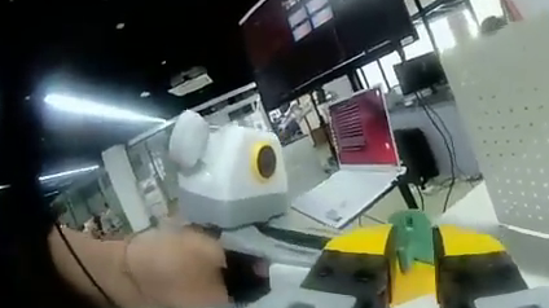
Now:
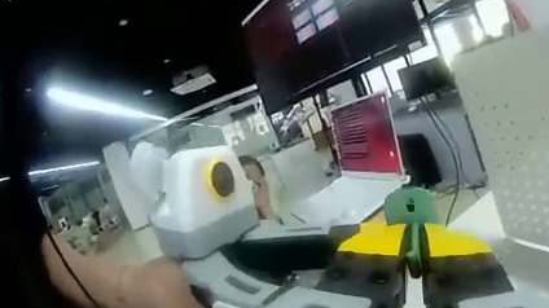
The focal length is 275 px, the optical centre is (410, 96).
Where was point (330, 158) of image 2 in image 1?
[329, 154]
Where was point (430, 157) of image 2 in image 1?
[427, 150]
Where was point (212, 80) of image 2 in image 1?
[209, 81]
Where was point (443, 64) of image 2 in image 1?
[438, 58]
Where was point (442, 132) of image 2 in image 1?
[437, 126]
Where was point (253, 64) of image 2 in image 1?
[251, 62]
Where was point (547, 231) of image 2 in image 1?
[538, 216]
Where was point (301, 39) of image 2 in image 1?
[297, 37]
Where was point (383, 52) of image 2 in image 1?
[377, 47]
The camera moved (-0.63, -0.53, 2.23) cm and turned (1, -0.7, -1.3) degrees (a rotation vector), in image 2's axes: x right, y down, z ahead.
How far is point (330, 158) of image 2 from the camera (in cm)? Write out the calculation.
Match in image 1: (329, 154)
Lens distortion: small
Without the rotation = (329, 154) rotated by (-1, 0.7, 1.3) degrees = (331, 157)
Parallax in x = 331 − 330 = 1 px, too small to triangulate
Estimated depth ≈ 448.9 cm
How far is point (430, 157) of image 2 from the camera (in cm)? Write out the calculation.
Match in image 1: (427, 150)
Lens distortion: small
Without the rotation = (427, 150) rotated by (-1, 0.7, 1.3) degrees = (429, 155)
Parallax in y = 155 − 157 = -2 px, too small to triangulate
Estimated depth ≈ 272.6 cm
